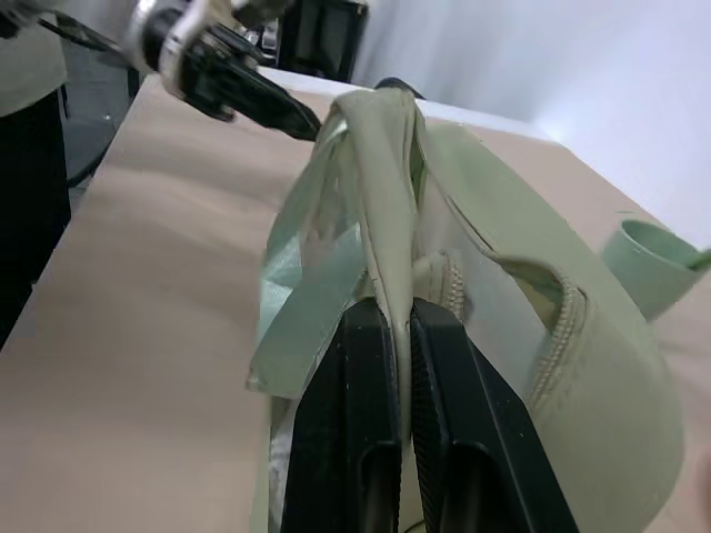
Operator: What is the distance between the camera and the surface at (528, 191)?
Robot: approximately 5.4 in
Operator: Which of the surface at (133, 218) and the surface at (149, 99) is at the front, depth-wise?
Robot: the surface at (133, 218)
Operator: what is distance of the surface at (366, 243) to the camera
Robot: approximately 4.0 in
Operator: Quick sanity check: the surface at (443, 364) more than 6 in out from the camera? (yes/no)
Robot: no
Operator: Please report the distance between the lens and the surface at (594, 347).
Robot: approximately 3.4 in
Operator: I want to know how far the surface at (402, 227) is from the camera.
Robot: approximately 4.2 in
